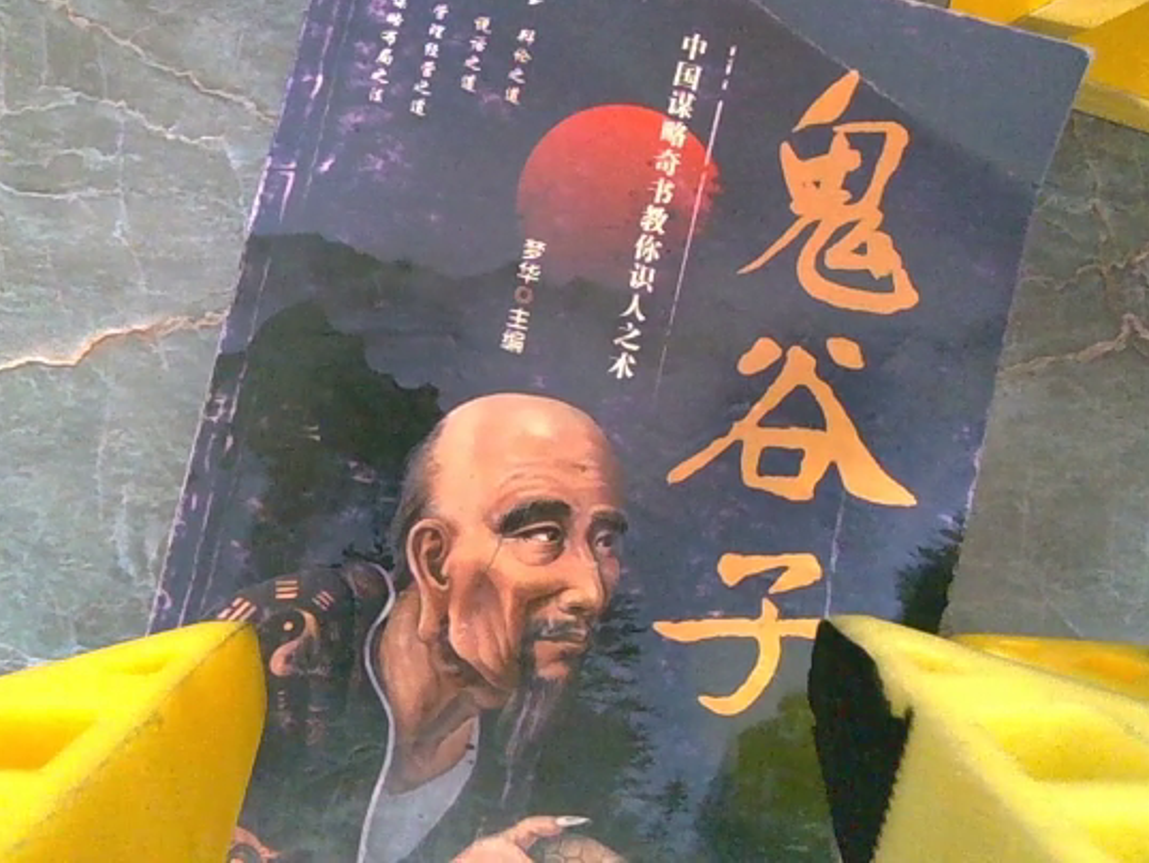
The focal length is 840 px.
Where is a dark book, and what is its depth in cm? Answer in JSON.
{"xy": [603, 381], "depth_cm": 15.8}
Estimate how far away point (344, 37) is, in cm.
15.3
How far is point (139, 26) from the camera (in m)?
0.159
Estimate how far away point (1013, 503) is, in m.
0.189
